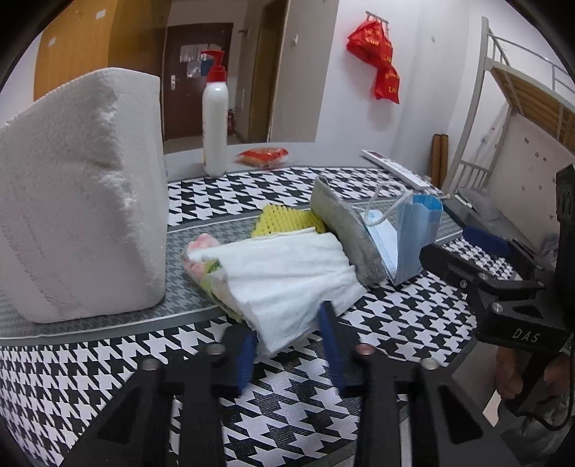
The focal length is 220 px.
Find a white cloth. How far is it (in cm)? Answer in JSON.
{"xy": [276, 279], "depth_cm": 11.6}
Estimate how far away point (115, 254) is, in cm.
10.1
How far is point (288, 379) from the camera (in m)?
0.12
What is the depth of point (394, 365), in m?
0.07
